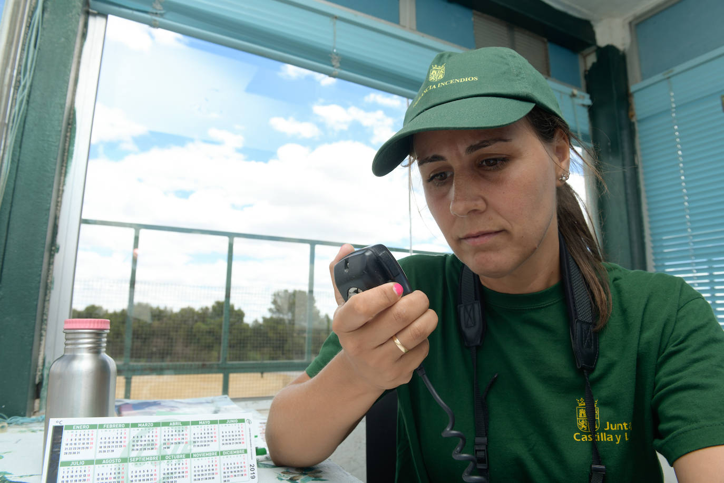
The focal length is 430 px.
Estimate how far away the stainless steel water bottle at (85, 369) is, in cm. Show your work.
Opposite edges: (108, 320), (45, 434)
True size: about 23.2 cm
Apparent size = sqrt((108 - 45)^2 + (434 - 320)^2) = 130 px
Depth = focal length * true size / apparent size = 430 * 23.2 / 130 = 76.7 cm
